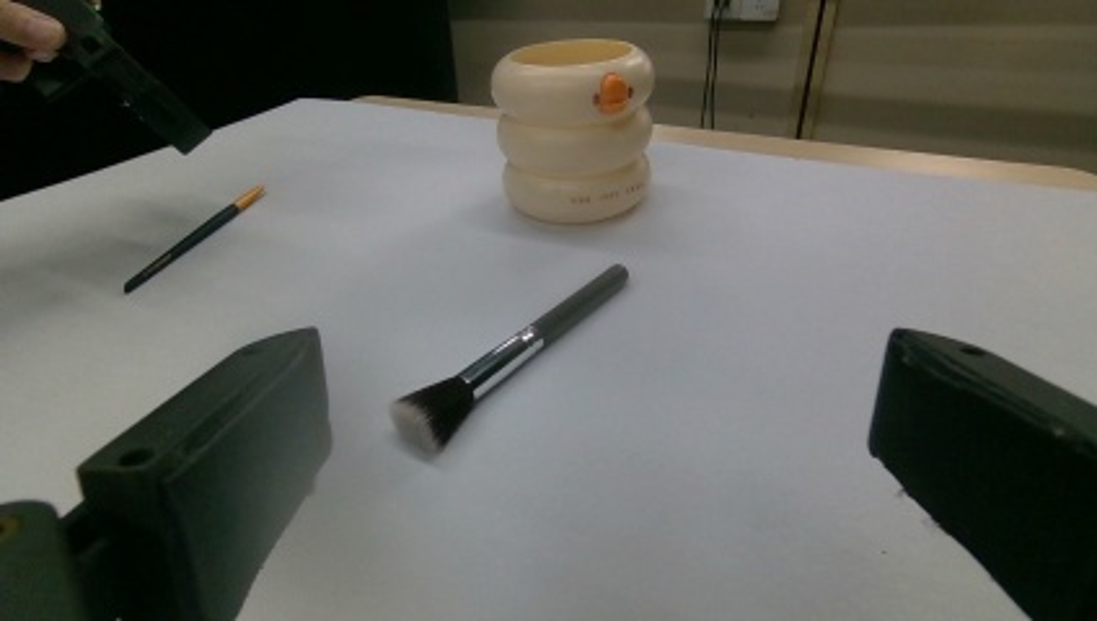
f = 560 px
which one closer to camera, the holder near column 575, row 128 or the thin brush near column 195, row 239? Measured from the camera, the closer of the holder near column 575, row 128 and the thin brush near column 195, row 239 is the holder.
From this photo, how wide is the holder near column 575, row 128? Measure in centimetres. The width across the holder near column 575, row 128 works out to 9.6 centimetres.
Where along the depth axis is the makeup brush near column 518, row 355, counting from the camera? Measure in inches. The camera is separated from the makeup brush near column 518, row 355 by 10.0 inches.
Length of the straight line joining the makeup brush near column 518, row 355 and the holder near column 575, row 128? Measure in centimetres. distance from the makeup brush near column 518, row 355 to the holder near column 575, row 128 is roughly 15.2 centimetres
